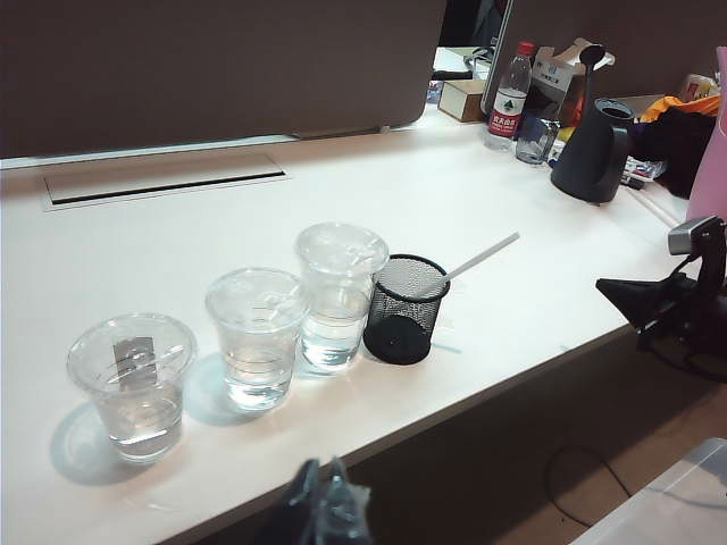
Operator: Is the claim 'the medium cup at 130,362 is not on the right side of the photo' correct?
Robot: yes
Operator: Looking at this photo's reflection in a mirror, which side of the picture is the dark jug on, left or right?
Robot: left
Operator: To slide the medium cup to the nearest side edge of the photo, which way should it move, right or left?
Robot: left
Operator: Say the dark jug is blown leftward. Does it drift toward the middle or the edge of the image?
Robot: the middle
Operator: Switching sharp focus from the dark jug to the medium cup, should the focus distance move farther or nearer?
Robot: nearer
Operator: Suppose someone pokes the bottle at 514,87 so it slides left in the picture; does it go toward the centre or away from the centre of the frame?
Robot: toward the centre
